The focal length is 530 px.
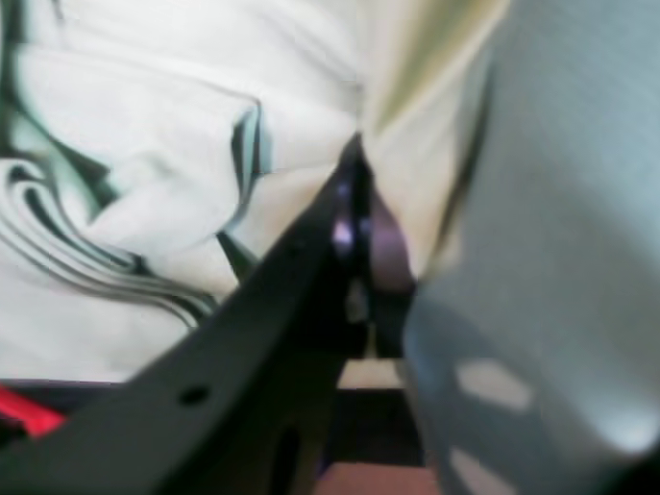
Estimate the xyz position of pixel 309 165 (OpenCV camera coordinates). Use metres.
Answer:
(-0.004, -0.021, 0.133)

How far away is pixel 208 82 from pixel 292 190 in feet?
0.107

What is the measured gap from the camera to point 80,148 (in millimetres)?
147

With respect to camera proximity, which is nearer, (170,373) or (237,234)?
(170,373)

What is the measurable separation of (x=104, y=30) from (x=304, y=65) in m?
0.050

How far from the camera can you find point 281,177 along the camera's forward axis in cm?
13.7

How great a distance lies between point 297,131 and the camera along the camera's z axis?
0.427 ft

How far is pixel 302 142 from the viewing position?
131mm

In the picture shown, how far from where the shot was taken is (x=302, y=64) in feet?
0.402

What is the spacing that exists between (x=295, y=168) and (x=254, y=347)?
0.075 m

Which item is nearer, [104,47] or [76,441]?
[76,441]

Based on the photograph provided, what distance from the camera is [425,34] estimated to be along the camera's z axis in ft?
0.338

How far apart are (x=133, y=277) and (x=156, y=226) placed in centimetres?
2.1

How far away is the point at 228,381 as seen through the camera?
0.062 meters

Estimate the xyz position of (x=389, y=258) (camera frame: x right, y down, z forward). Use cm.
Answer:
(1.1, 0.2, 9.3)

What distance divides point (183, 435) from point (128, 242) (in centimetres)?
10.5

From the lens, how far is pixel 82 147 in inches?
5.77

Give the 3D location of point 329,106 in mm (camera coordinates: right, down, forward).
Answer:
(0, -34, 125)

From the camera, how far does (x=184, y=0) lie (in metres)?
0.125

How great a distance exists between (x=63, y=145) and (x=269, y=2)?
68 mm

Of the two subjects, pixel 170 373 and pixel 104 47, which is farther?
pixel 104 47
